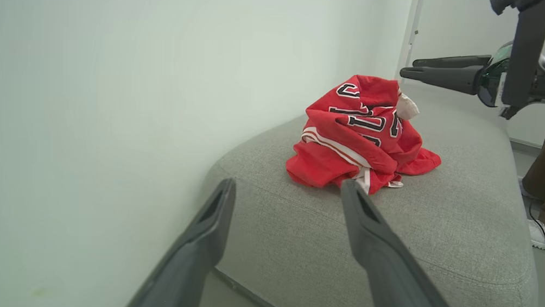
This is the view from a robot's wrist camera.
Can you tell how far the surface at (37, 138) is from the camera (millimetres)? 309 millimetres.
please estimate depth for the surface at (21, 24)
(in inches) 10 inches.
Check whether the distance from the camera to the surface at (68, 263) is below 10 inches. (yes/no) No.
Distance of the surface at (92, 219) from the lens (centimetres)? 39 centimetres.
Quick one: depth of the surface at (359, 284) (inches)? 14 inches.
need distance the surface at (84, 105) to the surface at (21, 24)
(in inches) 4 inches.
